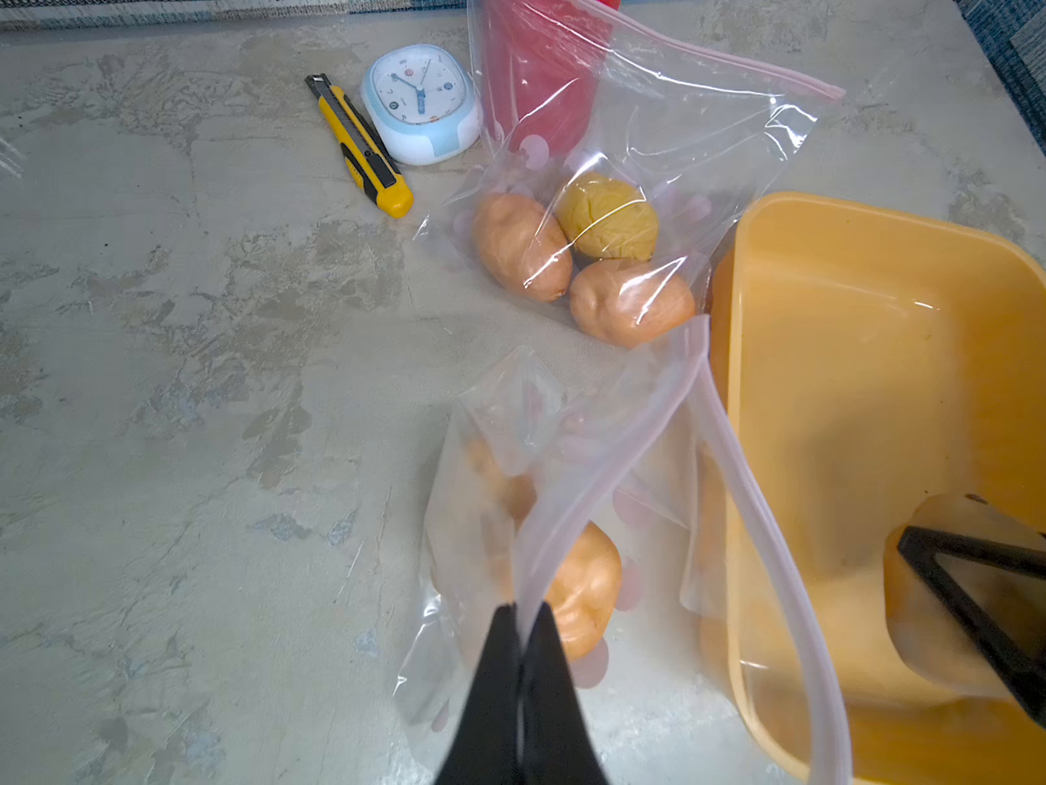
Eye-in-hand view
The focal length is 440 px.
<question>Set the gripper width for the rough yellow potato near 605,216: how wide is it in inches?</question>
<answer>3.1 in</answer>
<question>Which one is less deep in the scene, the tan-orange potato near 627,301 or the yellow utility knife?</question>
<answer>the tan-orange potato</answer>
<question>How far is the tan-orange potato near 627,301 away from the rough yellow potato near 605,216 in inches?</question>
<answer>2.5 in</answer>
